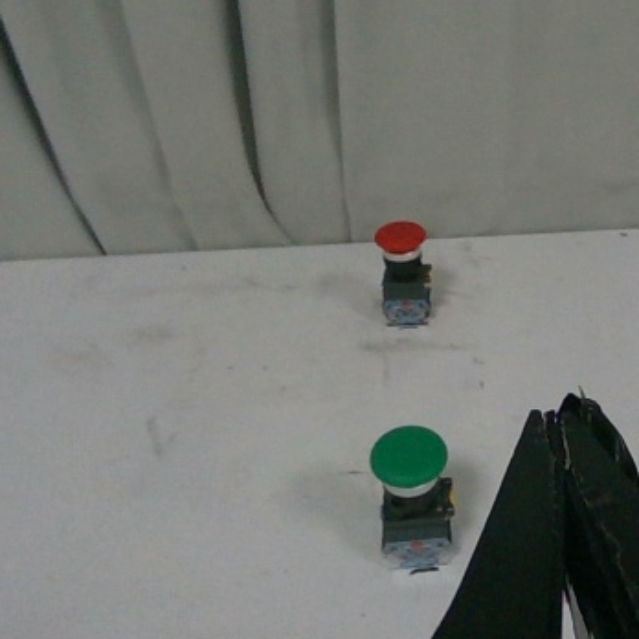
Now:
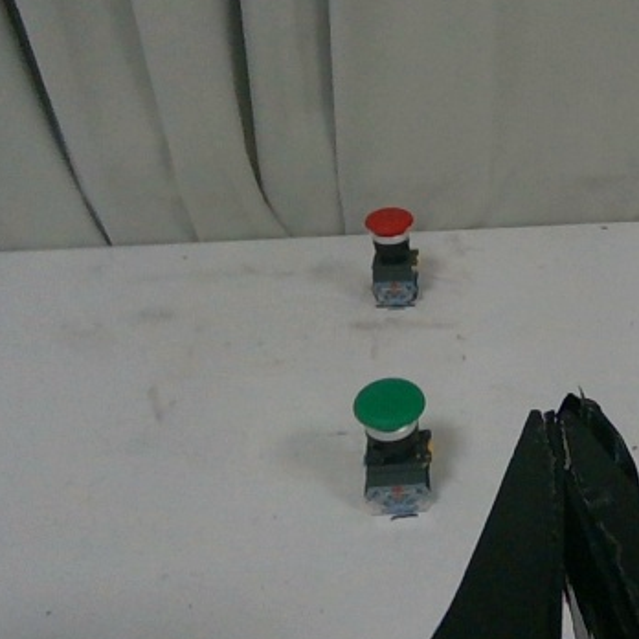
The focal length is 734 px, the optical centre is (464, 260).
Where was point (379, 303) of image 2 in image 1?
[389, 322]
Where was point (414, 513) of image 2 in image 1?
[434, 566]
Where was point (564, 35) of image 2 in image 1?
[587, 36]
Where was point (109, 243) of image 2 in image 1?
[103, 252]
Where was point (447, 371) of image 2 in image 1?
[464, 400]
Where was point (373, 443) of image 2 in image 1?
[391, 498]
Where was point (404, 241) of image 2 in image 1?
[417, 258]
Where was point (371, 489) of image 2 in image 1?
[389, 544]
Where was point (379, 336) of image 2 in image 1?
[390, 359]
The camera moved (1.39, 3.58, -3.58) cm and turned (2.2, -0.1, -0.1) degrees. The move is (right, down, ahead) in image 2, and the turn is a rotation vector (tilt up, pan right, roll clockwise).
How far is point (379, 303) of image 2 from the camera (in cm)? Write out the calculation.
In image 1: (389, 322)
Lens distortion: small
Without the rotation = (389, 322) rotated by (-2.2, 0.1, 0.1) degrees = (390, 350)
Parallax in y = 350 - 303 = 47 px
Pixels from centre = 350 - 260 = 90 px
Depth = (focal length × move down - pixels from centre × move ahead) / parallax = (734 × 3.58 - 90 × (-3.58)) / 47 = (2627.72 - (-322.2)) / 47 = 2949.92 / 47 = 62.8 cm
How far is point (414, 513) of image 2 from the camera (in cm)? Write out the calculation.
In image 1: (434, 566)
Lens distortion: small
Without the rotation = (434, 566) rotated by (-2.2, 0.1, 0.1) degrees = (434, 600)
Parallax in y = 600 - 513 = 87 px
Pixels from centre = 600 - 260 = 340 px
Depth = (focal length × move down - pixels from centre × move ahead) / parallax = (734 × 3.58 - 340 × (-3.58)) / 87 = (2627.72 - (-1217.2)) / 87 = 3844.92 / 87 = 44.2 cm
